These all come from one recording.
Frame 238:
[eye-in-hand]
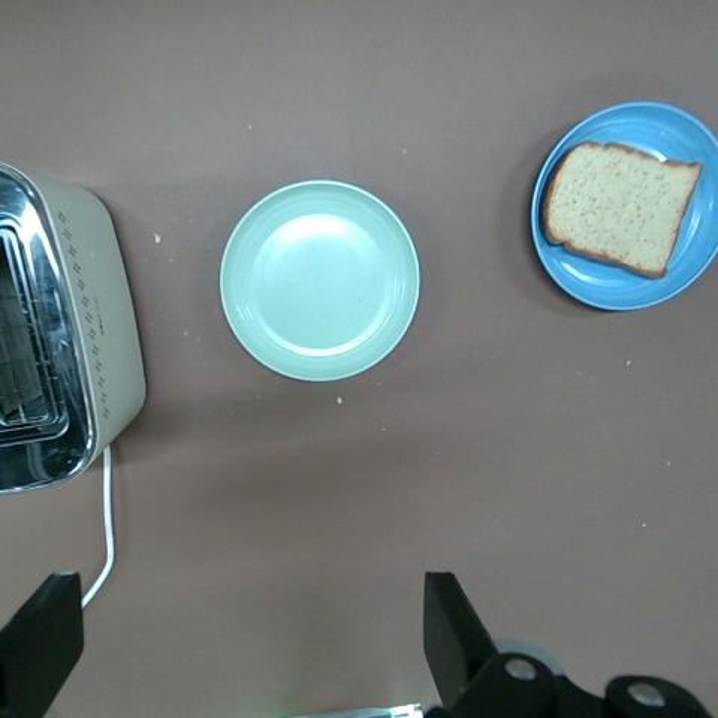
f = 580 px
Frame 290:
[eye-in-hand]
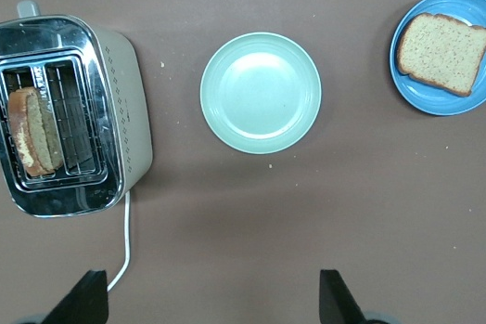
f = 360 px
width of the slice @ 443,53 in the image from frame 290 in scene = 14 cm
